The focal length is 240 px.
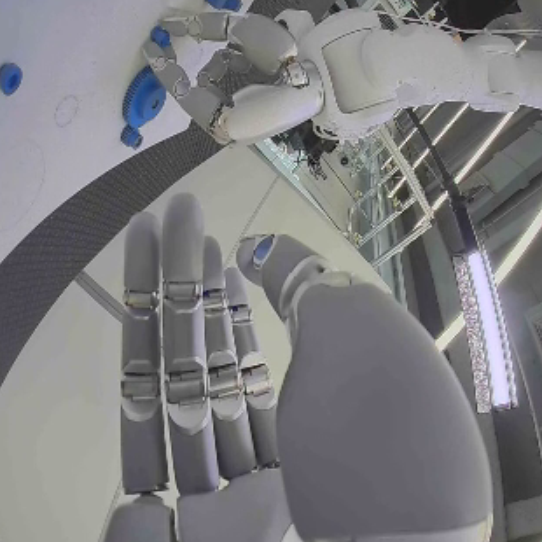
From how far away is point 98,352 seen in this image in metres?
0.897

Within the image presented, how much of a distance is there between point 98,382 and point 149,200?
2.826 feet

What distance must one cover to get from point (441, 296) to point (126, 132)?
7.784 feet

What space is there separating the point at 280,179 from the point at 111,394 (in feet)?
3.891

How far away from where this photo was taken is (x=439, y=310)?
178.5 centimetres

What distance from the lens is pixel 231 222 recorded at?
3.708 feet

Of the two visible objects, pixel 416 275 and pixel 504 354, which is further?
pixel 416 275

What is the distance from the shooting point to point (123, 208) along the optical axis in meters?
0.363

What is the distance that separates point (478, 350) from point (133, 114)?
28.74 inches

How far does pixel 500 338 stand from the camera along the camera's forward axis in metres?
0.375

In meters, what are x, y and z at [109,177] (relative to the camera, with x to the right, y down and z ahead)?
(-0.215, -0.107, 0.274)

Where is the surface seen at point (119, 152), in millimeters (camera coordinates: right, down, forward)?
(-191, -126, 260)

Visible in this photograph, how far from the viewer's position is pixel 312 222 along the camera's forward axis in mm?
1213

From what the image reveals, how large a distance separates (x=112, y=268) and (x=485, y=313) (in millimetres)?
1409

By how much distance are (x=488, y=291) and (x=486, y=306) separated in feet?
0.113

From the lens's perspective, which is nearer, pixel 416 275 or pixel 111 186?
pixel 111 186

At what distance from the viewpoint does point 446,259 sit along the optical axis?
1.944 metres

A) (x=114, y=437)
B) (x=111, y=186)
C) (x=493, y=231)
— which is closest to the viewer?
(x=111, y=186)

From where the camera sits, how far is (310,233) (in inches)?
47.50

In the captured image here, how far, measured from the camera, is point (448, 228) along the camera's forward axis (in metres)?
2.072

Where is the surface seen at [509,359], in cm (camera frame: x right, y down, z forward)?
(54.2, 13.4, 34.2)

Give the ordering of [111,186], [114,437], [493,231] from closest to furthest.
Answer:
[111,186] < [114,437] < [493,231]
